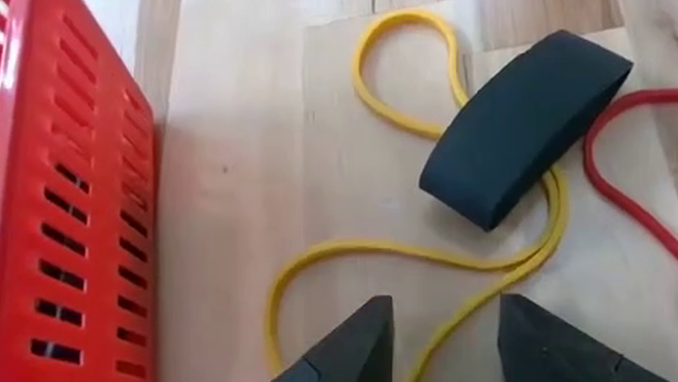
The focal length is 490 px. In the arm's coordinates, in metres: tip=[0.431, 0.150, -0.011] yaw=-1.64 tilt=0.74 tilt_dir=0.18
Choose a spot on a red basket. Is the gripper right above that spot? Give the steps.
Red basket: pixel (37, 151)
Spot straight below the gripper: (454, 321)
Error right in the image ≈ -0.068 m
Error up in the image ≈ 0.024 m
Image right, in the arm's axes = (cos(yaw), sin(yaw)) = (cos(-1.64), sin(-1.64)) = (-0.069, -0.998)
Image up, in the arm's axes = (-sin(yaw), cos(yaw)) = (0.998, -0.069)
Move = error right × image right + error up × image up = -0.068 × (-0.069, -0.998) + 0.024 × (0.998, -0.069) = (0.029, 0.066) m
New position = tip + move = (0.431, 0.150) + (0.029, 0.066) = (0.460, 0.216) m
Distance to move = √(0.029² + 0.066²) = 0.072 m
Lined up (within 0.02 m)? 0.072 ≥ 0.02, so no
